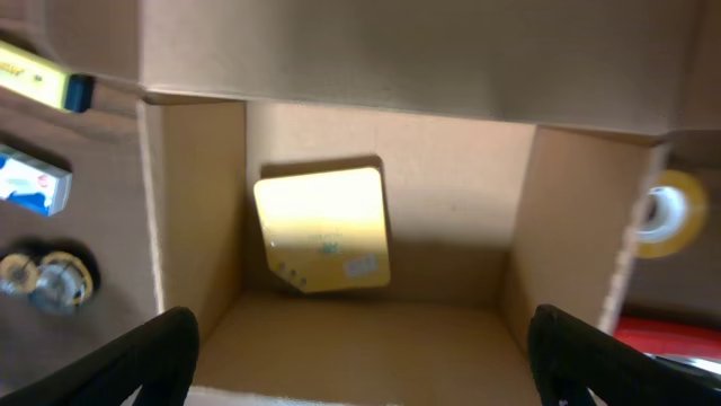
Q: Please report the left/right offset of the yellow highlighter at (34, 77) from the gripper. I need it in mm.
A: 195 millimeters left
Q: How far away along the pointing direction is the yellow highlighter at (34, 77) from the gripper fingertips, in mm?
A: 155 millimeters
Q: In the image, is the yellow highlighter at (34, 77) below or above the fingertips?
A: above
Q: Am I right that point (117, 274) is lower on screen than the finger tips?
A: no
